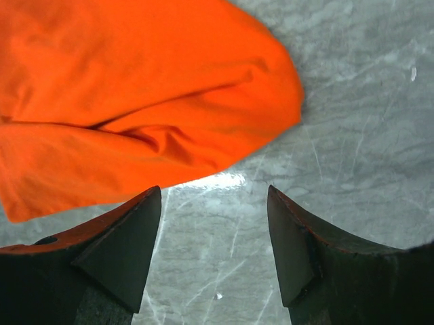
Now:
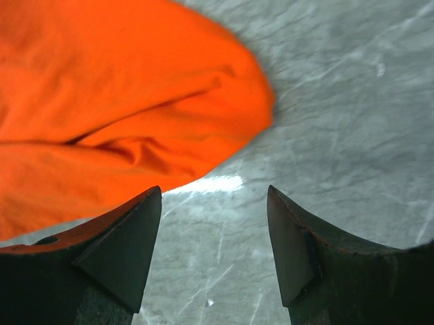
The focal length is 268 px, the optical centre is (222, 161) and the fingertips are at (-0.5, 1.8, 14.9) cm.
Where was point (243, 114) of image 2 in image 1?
[272, 110]
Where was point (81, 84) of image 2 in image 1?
[109, 69]
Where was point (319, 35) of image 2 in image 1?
[354, 35]
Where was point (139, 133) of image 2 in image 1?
[165, 121]
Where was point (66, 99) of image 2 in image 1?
[93, 83]
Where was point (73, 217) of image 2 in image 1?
[89, 203]
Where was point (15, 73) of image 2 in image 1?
[42, 54]
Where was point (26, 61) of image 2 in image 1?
[55, 42]
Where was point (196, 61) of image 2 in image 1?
[228, 52]
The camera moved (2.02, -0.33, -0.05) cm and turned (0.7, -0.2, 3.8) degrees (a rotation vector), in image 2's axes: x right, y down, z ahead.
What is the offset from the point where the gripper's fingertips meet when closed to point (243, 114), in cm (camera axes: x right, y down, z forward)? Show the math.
In image 1: (272, 110)
Lens distortion: small
Corrected for the turn = (272, 110) rotated by (-0.7, 0.2, -3.8) degrees = (269, 110)
Parallax in x = 269 - 243 = 26 px
Pixels from centre = 269 - 222 = 47 px
Depth = (focal length · move right - pixels from centre · move ahead) / parallax = (268 · 2.02 - 47 · (-0.05)) / 26 = (541.36 - (-2.35)) / 26 = 543.71 / 26 = 20.9 cm
Right of the camera = (x - centre x) · depth / focal length = (243 - 222) · 20.9 / 268 = 1.6 cm
Down from the camera = (y - centre y) · depth / focal length = (114 - 161) · 20.9 / 268 = -3.7 cm
Offset = (right, down, depth) - fingertips = (1.6, -3.7, 20.9) - (-0.5, 1.8, 14.9) = (2.1, -5.5, 6.0) cm
Between the fingers? no
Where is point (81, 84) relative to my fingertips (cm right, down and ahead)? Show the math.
In image 1: (109, 69)
Lens distortion: small
Corrected for the turn = (109, 69) rotated by (-0.7, 0.2, -3.8) degrees = (105, 80)
Parallax in x = 105 - 81 = 24 px
Pixels from centre = 105 - 222 = -117 px
Depth = (focal length · move right - pixels from centre · move ahead) / parallax = (268 · 2.02 - (-117) · (-0.05)) / 24 = (541.36 - 5.85) / 24 = 535.51 / 24 = 22.3 cm
Right of the camera ≈ -11.9 cm
Down from the camera ≈ -6.4 cm
Offset = (right, down, depth) - fingertips = (-11.9, -6.4, 22.3) - (-0.5, 1.8, 14.9) = (-11.4, -8.2, 7.4) cm
Between the fingers? no
